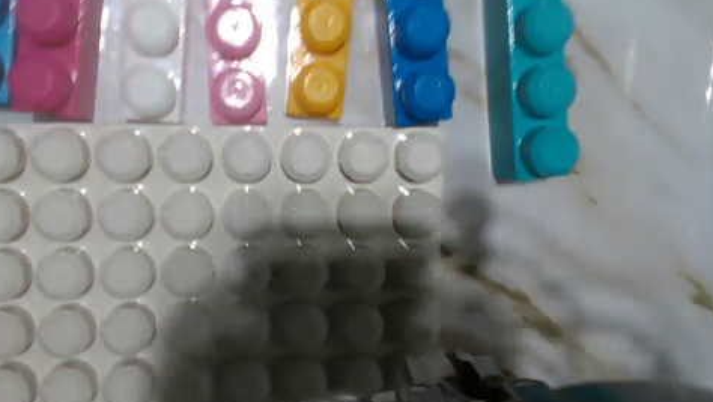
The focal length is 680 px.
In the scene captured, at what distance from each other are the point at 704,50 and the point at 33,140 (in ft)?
1.26

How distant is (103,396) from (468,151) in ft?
0.81

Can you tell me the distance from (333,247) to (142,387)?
0.417 feet

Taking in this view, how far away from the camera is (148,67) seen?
0.35m

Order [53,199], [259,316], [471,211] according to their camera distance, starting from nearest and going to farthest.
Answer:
[53,199] → [259,316] → [471,211]

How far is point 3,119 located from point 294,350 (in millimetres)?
192

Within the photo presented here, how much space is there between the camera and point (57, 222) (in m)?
0.34

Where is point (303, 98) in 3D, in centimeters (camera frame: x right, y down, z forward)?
(-2.8, -5.3, 35.3)

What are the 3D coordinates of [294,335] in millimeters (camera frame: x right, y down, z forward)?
(-34, 73, 370)

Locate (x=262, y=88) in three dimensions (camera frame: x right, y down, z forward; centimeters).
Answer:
(-4.9, -5.9, 35.6)

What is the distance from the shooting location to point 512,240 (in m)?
0.41

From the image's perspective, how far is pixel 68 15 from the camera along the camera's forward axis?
0.32 m

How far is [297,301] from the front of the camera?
0.37m

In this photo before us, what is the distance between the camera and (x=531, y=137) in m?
0.36

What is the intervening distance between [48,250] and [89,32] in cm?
11.4

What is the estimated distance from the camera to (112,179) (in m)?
0.35

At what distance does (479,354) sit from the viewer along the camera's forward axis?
0.42 metres

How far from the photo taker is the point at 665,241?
1.409 feet

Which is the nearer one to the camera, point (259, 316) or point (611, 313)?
point (259, 316)

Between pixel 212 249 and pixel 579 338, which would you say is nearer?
pixel 212 249

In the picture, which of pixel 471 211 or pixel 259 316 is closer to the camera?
pixel 259 316

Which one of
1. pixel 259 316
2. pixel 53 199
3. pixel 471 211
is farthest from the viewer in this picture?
pixel 471 211

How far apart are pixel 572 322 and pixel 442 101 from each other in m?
0.17
